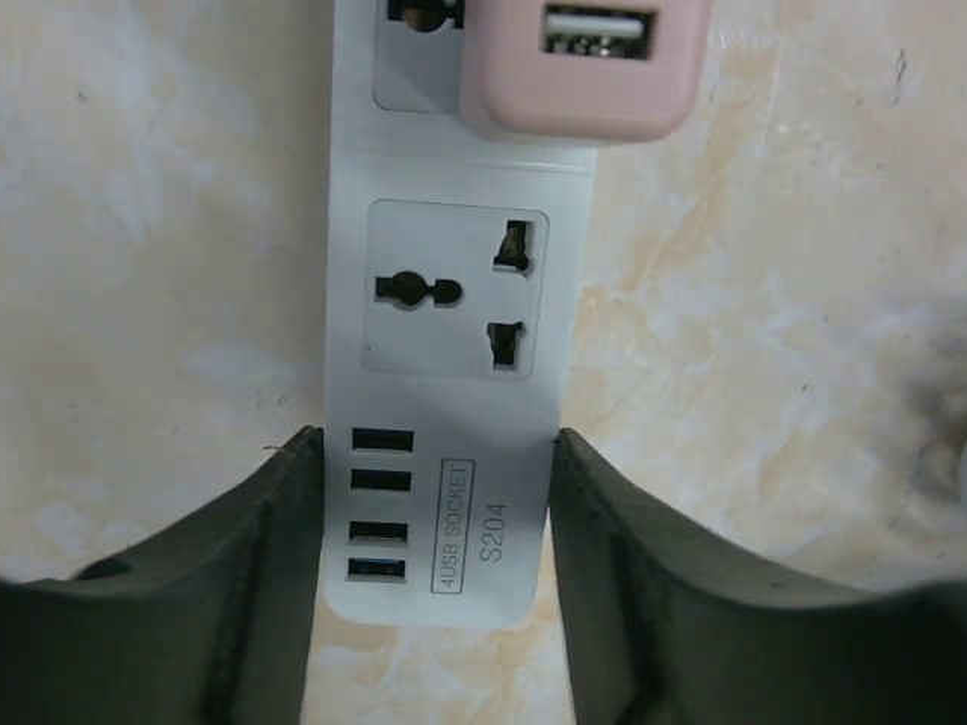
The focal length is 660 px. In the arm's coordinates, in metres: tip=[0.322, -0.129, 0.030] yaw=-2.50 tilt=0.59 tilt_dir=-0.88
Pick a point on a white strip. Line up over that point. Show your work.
White strip: pixel (454, 301)
Going straight down, the gripper lands at: (439, 446)
Error right in the picture ~ 0.003 m
Error up in the picture ~ 0.037 m
Picture right, in the arm's axes = (cos(yaw), sin(yaw)) = (cos(-2.50), sin(-2.50)) = (-0.801, -0.598)
Picture up, in the arm's axes = (-sin(yaw), cos(yaw)) = (0.598, -0.801)
Move = error right * picture right + error up * picture up = 0.003 * (-0.801, -0.598) + 0.037 * (0.598, -0.801) = (0.020, -0.031) m
New position = tip + move = (0.322, -0.129) + (0.020, -0.031) = (0.342, -0.160) m
Distance to move = sqrt(0.020**2 + (-0.031)**2) = 0.037 m
Lined up to begin with (within 0.02 m)? 0.037 >= 0.02, so no
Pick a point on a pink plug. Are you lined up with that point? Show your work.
Pink plug: pixel (582, 68)
Going straight down, the gripper lands at: (439, 446)
Error right in the picture ~ 0.018 m
Error up in the picture ~ 0.073 m
Picture right, in the arm's axes = (cos(yaw), sin(yaw)) = (cos(-2.50), sin(-2.50)) = (-0.801, -0.598)
Picture up, in the arm's axes = (-sin(yaw), cos(yaw)) = (0.598, -0.801)
Move = error right * picture right + error up * picture up = 0.018 * (-0.801, -0.598) + 0.073 * (0.598, -0.801) = (0.029, -0.069) m
New position = tip + move = (0.322, -0.129) + (0.029, -0.069) = (0.351, -0.198) m
Distance to move = sqrt(0.029**2 + (-0.069)**2) = 0.075 m
Lined up (within 0.02 m)? 0.075 >= 0.02, so no
